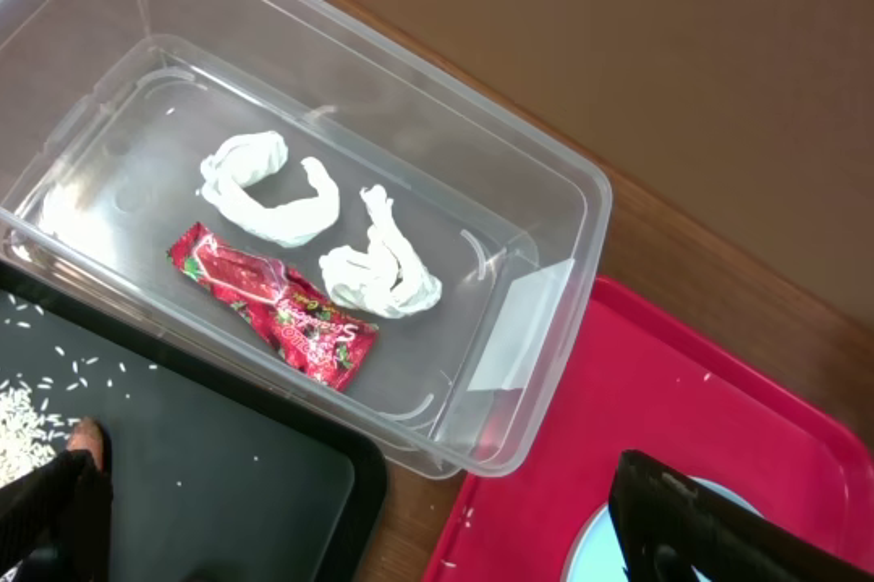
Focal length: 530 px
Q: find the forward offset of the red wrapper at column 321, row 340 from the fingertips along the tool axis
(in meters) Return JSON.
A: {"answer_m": 0.206}
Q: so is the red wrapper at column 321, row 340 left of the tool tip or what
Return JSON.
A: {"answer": true}
